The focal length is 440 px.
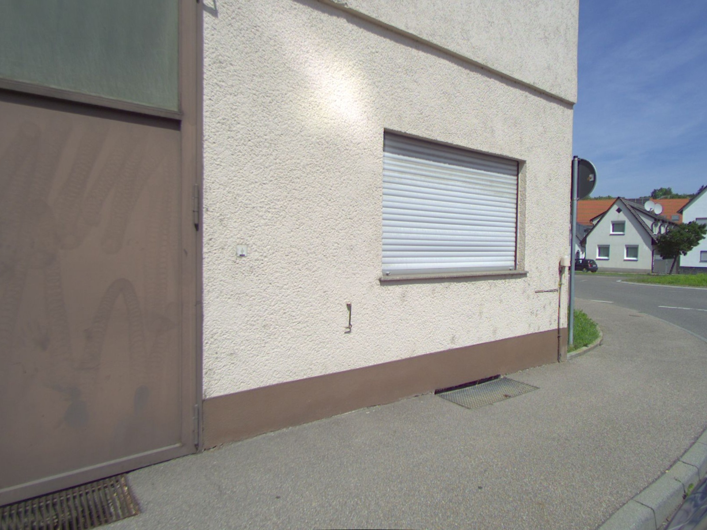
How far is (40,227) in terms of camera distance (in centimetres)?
241

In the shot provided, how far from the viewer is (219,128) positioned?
2.97 meters

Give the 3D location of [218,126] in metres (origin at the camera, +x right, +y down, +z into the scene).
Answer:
(-0.90, -0.90, 2.98)

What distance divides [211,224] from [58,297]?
3.12ft

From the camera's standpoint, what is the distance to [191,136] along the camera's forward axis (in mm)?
2811

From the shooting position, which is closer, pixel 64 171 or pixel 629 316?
pixel 64 171

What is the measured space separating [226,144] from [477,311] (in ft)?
9.92

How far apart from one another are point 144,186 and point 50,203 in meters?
0.48

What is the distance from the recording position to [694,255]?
4044 cm

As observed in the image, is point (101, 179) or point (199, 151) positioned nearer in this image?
point (101, 179)

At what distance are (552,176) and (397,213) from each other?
2.54 meters

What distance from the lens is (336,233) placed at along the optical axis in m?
3.57

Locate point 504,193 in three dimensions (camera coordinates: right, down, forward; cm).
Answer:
(176, -79, 501)

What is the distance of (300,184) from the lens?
133 inches

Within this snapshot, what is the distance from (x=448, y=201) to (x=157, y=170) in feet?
9.15

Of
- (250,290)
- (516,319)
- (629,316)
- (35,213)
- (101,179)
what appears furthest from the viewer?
(629,316)

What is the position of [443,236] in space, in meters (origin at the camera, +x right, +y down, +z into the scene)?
(0.92, -0.28, 4.44)

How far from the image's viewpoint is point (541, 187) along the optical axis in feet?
17.2

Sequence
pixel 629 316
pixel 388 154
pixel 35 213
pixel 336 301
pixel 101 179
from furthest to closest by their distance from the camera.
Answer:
pixel 629 316 > pixel 388 154 > pixel 336 301 > pixel 101 179 > pixel 35 213

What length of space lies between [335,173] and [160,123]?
1.34 metres

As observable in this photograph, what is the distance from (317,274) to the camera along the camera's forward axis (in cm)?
348

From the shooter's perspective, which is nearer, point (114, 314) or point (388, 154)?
point (114, 314)

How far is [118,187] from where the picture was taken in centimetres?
264
